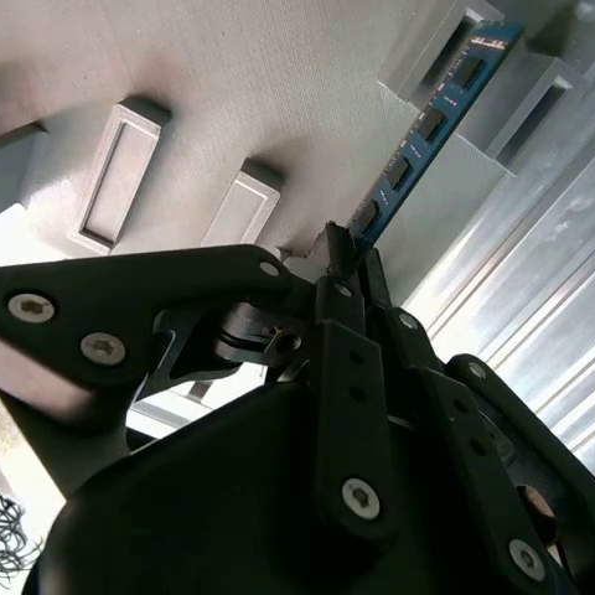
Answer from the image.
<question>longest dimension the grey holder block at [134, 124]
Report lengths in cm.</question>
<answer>roughly 6.0 centimetres</answer>
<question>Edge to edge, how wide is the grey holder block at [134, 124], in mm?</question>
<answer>roughly 17 millimetres</answer>
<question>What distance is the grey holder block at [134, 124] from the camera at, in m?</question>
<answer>roughly 0.169 metres</answer>
